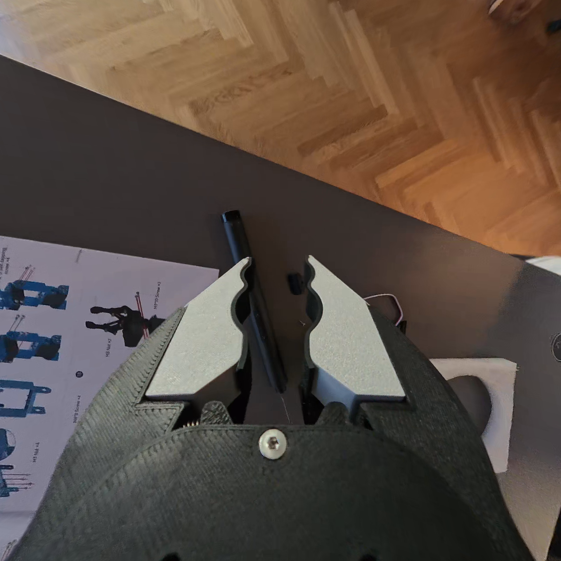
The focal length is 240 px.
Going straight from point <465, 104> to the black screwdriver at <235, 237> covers 199cm.
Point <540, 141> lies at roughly 154cm from the camera.
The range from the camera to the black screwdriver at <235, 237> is 19cm.
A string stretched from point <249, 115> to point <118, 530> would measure 149cm.
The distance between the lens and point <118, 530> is 4cm.
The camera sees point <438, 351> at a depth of 24cm.
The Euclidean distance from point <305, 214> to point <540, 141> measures 230cm.
